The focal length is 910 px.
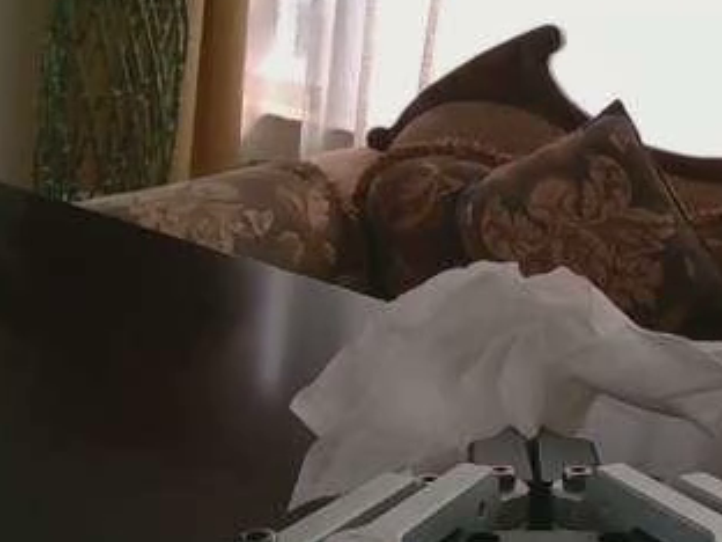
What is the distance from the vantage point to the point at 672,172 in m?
1.541

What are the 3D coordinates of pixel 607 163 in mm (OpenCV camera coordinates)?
(370, -162, 1318)

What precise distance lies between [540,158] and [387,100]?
1.160 m

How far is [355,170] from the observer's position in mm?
1653

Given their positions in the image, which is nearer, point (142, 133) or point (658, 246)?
point (658, 246)

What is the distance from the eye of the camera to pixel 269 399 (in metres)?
0.373

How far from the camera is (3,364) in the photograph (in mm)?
384

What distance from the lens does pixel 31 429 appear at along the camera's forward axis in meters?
0.337

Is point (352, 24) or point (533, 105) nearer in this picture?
point (533, 105)

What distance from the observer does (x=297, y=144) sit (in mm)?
2671

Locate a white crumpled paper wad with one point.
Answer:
[528,355]

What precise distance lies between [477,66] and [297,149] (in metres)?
1.050

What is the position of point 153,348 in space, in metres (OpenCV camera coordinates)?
(-0.088, 0.033, 0.409)

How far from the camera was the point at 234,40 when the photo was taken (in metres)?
2.603

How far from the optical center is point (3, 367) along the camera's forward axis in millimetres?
382

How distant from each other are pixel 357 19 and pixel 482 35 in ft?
1.260

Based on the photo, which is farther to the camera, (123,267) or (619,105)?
(619,105)

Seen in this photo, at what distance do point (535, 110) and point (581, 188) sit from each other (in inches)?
14.84
